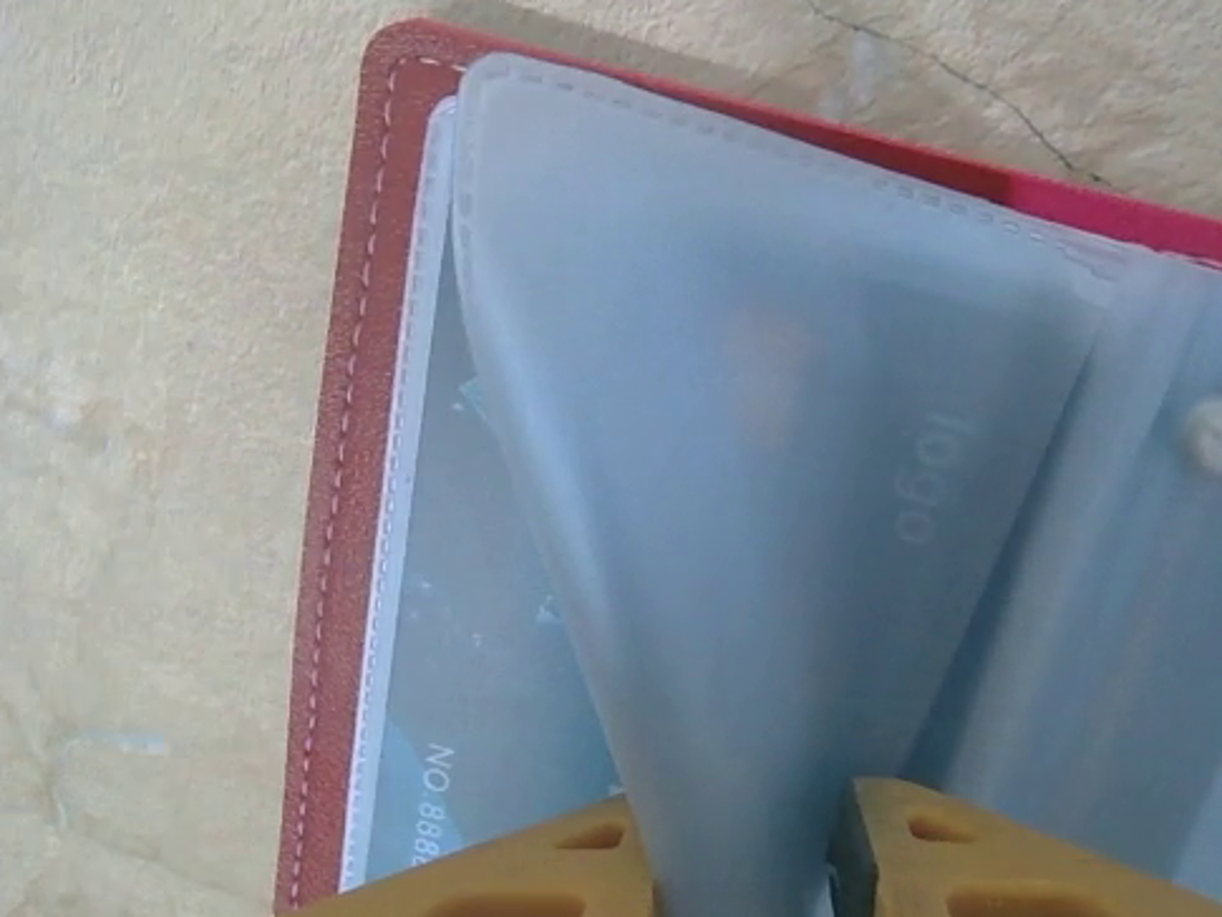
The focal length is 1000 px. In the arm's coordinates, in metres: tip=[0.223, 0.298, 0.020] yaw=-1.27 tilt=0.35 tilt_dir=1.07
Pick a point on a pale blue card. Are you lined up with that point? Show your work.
Pale blue card: at (427, 706)
Going straight down, the gripper lands at: (769, 827)
Error right in the picture: about -0.041 m
Error up in the picture: about 0.004 m
Picture right, in the arm's axes = (cos(yaw), sin(yaw)) = (cos(-1.27), sin(-1.27)) = (0.296, -0.955)
Picture up, in the arm's axes = (-sin(yaw), cos(yaw)) = (0.955, 0.296)
Move = error right * picture right + error up * picture up = -0.041 * (0.296, -0.955) + 0.004 * (0.955, 0.296) = (-0.008, 0.040) m
Target = tip + move = (0.223, 0.298) + (-0.008, 0.040) = (0.215, 0.338) m
Distance to move = sqrt((-0.008)^2 + 0.040^2) = 0.041 m
Lined up (within 0.02 m)? 0.041 >= 0.02, so no
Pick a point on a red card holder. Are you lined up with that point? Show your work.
Red card holder: at (366, 376)
Going straight down, the gripper lands at: (769, 827)
Error right in the picture: about -0.044 m
Error up in the picture: about 0.040 m
Picture right, in the arm's axes = (cos(yaw), sin(yaw)) = (cos(-1.27), sin(-1.27)) = (0.296, -0.955)
Picture up, in the arm's axes = (-sin(yaw), cos(yaw)) = (0.955, 0.296)
Move = error right * picture right + error up * picture up = -0.044 * (0.296, -0.955) + 0.040 * (0.955, 0.296) = (0.025, 0.054) m
Target = tip + move = (0.223, 0.298) + (0.025, 0.054) = (0.248, 0.352) m
Distance to move = sqrt(0.025^2 + 0.054^2) = 0.060 m
Lined up (within 0.02 m)? 0.060 >= 0.02, so no
